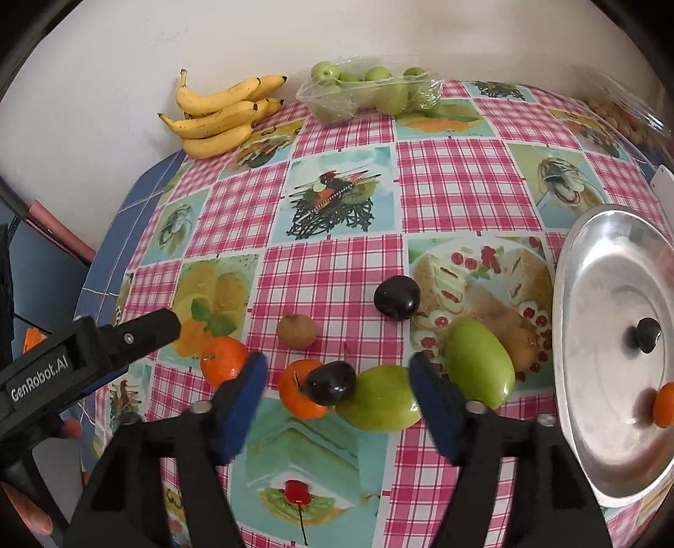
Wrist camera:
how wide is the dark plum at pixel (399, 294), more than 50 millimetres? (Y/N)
N.
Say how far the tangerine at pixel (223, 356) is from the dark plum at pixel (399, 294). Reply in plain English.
Straight-line distance, the tangerine at pixel (223, 356) to the dark plum at pixel (399, 294): 126 millimetres.
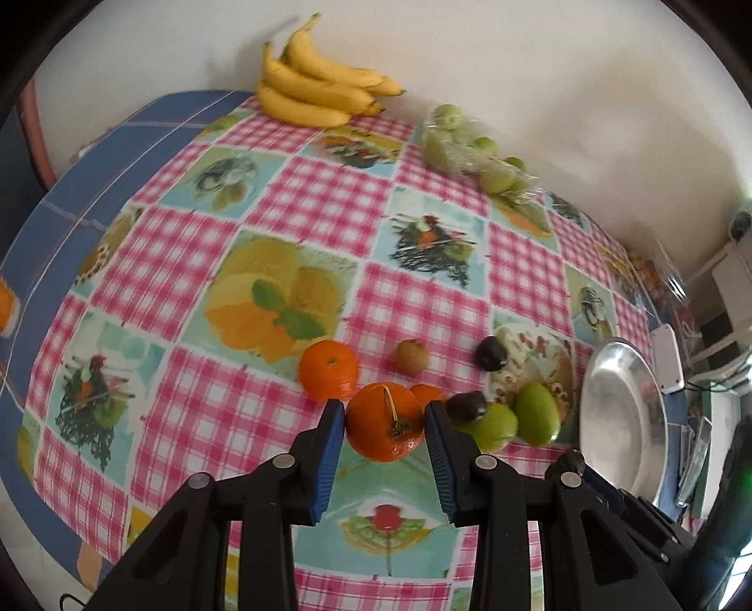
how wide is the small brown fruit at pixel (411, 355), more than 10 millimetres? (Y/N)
Y.
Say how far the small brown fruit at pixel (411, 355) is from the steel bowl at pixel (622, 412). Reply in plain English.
Straight-line distance, the small brown fruit at pixel (411, 355) to the steel bowl at pixel (622, 412): 309 millimetres.
